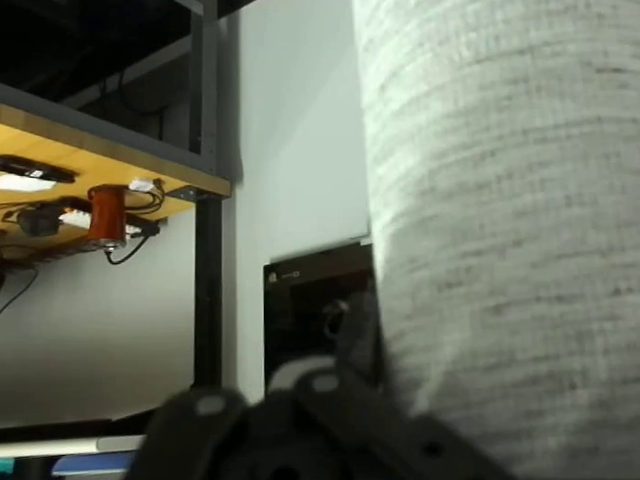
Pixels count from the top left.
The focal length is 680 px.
Verify: the spot at (312, 438) has smaller depth from the camera than the dark screen at (313, 287). Write 1 for yes and 0 for no. 1
From the dark screen at (313, 287), how far is the spot at (416, 267) (feet)? A rough figure will do. About 5 feet.
dist the spot at (173, 274) to the spot at (312, 438) (feet)? A rough figure will do. About 6 feet.
From the camera's viewpoint, is the spot at (36, 7) closer in than the spot at (173, 274)? Write 1 for yes and 0 for no. 1
What's the z-distance of the spot at (301, 106) from the camera (feet)? A rough figure will do. About 6 feet.
depth check: the spot at (430, 409) vs the spot at (134, 222), which is farther The spot at (134, 222).
Estimate, in the real 3D scene, the distance from the spot at (36, 7) to the spot at (301, 106). Report lengths in feet. A rough figure will do. About 2 feet.
Is distance camera to the spot at (416, 267) smaller than 0.28 feet? Write 1 for yes and 0 for no. 0
